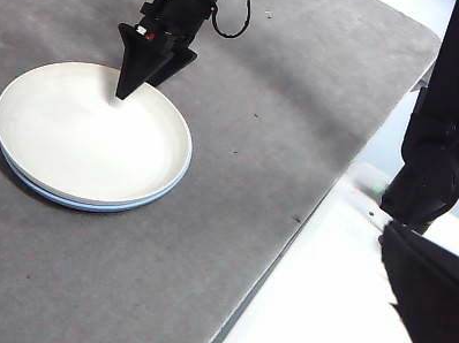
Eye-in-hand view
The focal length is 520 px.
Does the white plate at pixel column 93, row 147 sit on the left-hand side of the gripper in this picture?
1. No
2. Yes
2
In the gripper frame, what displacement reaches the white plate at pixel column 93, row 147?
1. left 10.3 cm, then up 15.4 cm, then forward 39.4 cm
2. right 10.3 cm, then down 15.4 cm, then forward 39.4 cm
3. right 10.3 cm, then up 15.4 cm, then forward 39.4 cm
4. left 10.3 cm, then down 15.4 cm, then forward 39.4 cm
4
